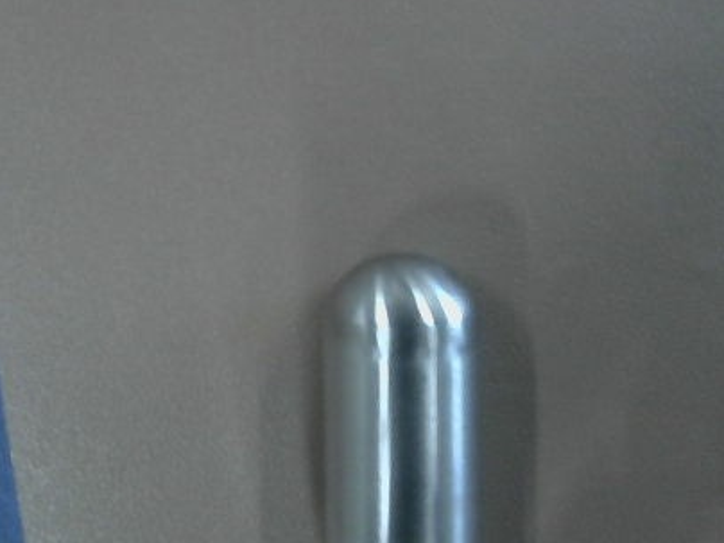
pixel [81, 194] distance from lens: 138 millimeters
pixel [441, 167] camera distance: 140 millimeters
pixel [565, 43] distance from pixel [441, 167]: 29 millimeters
